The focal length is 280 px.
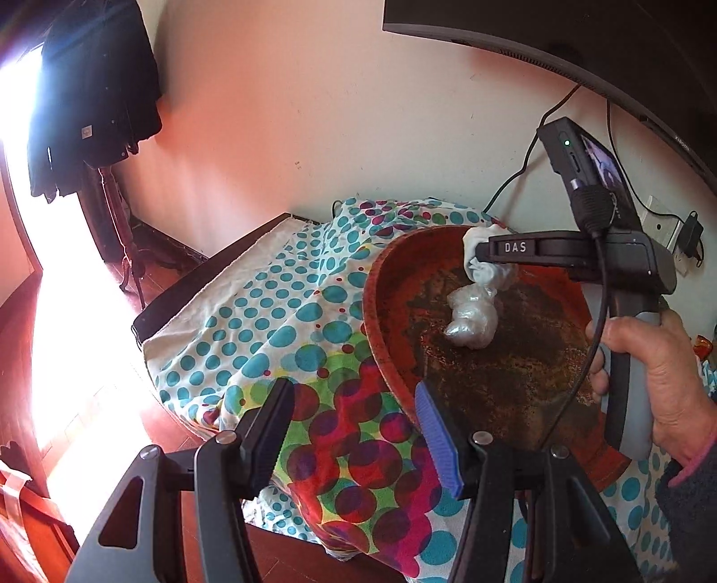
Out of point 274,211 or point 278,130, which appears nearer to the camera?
point 278,130

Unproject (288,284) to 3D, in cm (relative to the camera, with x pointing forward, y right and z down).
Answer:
(48.7, -11.9, -4.7)

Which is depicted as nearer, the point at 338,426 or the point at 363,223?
the point at 338,426

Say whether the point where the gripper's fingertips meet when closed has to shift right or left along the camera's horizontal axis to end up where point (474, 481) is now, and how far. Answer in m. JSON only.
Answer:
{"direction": "right", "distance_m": 0.033}

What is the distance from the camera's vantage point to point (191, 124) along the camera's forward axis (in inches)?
25.97

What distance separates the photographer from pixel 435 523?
12.6 cm

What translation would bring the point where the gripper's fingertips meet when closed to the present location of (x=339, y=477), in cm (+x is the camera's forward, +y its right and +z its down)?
(1.6, -0.9, 6.8)

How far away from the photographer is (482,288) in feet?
0.761

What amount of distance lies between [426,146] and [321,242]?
29.3 cm

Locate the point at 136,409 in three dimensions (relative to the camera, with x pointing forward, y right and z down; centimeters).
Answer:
(67.8, -74.4, 34.1)

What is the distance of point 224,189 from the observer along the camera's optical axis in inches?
30.43

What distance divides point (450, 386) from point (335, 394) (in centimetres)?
8.8

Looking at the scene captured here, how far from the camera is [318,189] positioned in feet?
1.980

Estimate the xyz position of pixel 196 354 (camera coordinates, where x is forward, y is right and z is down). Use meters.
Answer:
(0.358, -0.235, 0.065)

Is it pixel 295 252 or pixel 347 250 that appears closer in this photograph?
pixel 347 250

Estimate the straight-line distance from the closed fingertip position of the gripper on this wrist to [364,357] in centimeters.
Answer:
8.2

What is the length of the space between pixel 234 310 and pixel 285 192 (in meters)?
0.382

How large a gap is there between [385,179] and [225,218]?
0.632 metres

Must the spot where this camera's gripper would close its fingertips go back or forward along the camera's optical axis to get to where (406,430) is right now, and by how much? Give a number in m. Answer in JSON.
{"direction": "forward", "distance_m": 0.041}

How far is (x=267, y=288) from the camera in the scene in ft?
1.556

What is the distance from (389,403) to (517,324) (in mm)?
170

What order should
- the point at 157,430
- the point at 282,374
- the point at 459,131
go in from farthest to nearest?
the point at 157,430 > the point at 459,131 > the point at 282,374

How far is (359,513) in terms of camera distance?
0.429ft

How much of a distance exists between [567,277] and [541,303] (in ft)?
0.219

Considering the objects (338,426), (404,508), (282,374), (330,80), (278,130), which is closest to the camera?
(404,508)

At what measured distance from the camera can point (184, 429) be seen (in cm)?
66.4

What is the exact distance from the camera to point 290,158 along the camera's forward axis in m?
0.584
